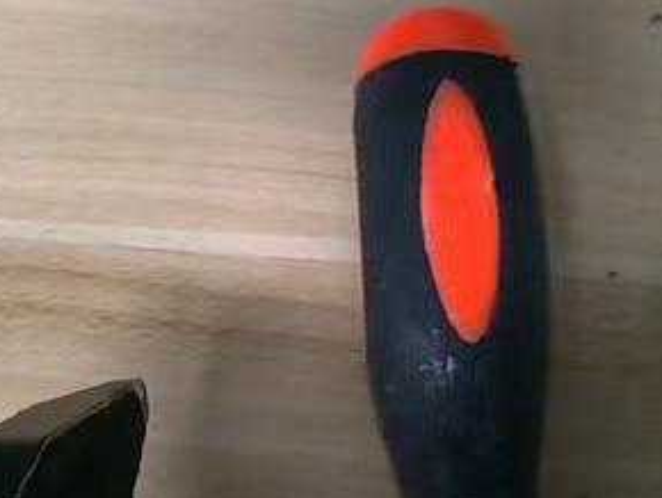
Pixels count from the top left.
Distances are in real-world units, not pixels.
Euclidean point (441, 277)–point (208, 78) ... 0.057 m.
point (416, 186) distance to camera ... 0.113 m.
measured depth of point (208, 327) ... 0.128 m.
